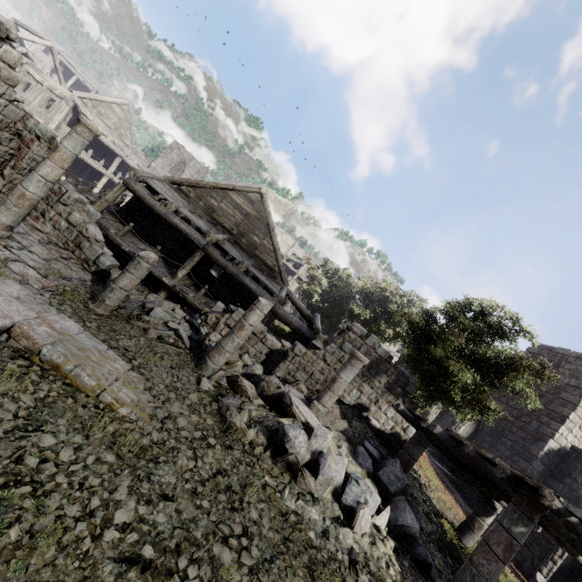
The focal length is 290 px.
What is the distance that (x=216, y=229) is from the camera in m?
15.2

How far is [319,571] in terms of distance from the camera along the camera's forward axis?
4.66 metres

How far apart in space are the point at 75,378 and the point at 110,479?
205cm

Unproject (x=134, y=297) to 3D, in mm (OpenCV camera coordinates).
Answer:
(-5765, 251, 10695)

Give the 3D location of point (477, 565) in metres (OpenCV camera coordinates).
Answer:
(3.89, 5.71, 6.06)

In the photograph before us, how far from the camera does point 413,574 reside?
6250mm

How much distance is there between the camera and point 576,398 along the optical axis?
14523 mm

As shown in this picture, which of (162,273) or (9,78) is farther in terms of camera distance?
(162,273)

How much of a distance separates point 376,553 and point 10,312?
8428 mm

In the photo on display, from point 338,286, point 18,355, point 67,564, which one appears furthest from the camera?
point 338,286

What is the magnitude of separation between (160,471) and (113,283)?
18.1 ft

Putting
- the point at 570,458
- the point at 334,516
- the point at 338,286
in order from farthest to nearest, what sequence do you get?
the point at 338,286, the point at 570,458, the point at 334,516

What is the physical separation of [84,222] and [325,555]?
1213 centimetres

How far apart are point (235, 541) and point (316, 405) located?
14.9 ft

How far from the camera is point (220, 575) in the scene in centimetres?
391

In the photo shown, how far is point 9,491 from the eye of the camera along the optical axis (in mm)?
3355

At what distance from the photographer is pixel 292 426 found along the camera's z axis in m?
6.93

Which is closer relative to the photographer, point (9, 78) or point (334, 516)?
point (334, 516)

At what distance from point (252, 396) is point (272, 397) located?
0.67 metres

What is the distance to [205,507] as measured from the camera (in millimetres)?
4680

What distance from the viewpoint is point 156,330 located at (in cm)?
895

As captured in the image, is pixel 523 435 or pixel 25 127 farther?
pixel 523 435

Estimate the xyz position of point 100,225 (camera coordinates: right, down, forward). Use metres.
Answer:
(-7.95, -2.71, 12.14)
